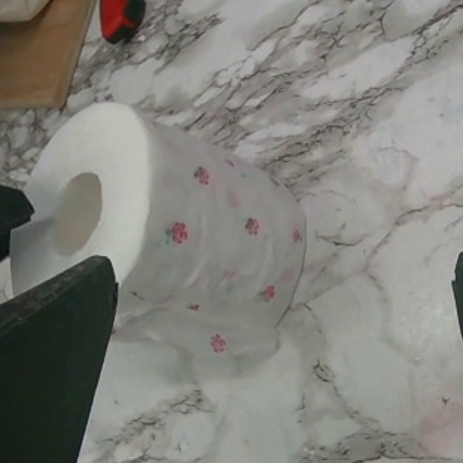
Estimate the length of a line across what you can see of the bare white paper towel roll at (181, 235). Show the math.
Real span ≈ 15.0 cm
Edge pixels: (28, 185), (299, 274)
Span in the image = sqrt((299 - 28)^2 + (274 - 185)^2) = 285 px
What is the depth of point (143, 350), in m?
0.386
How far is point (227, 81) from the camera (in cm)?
40.9
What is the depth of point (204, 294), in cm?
27.4
